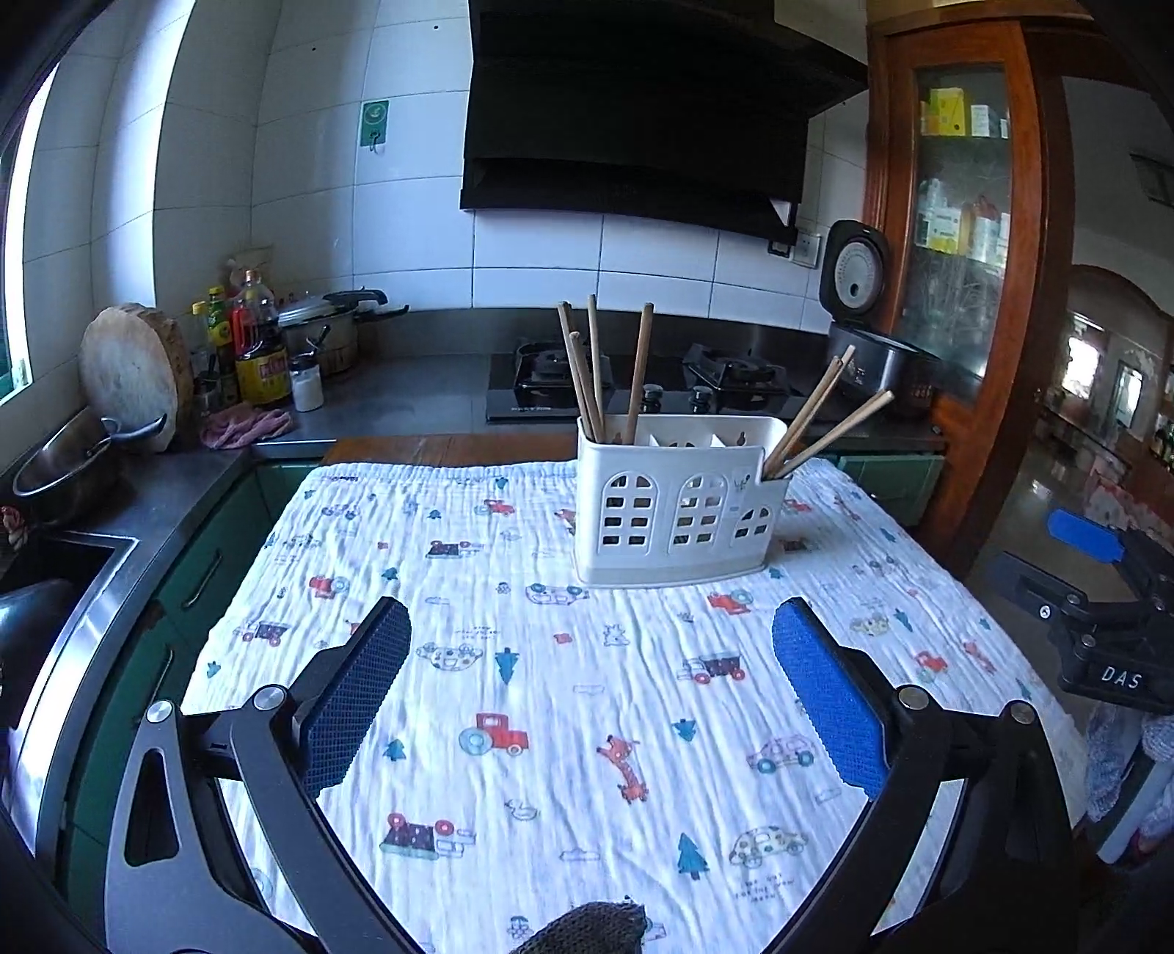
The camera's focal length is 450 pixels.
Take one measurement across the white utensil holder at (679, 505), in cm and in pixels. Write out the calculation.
Actual size ≈ 15.5 cm
Edges: (680, 584), (684, 415)
Size in pixels = √((684 − 680)² + (584 − 415)²) = 169 px
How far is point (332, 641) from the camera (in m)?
0.306
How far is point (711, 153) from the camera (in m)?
0.899
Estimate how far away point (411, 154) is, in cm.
85.8
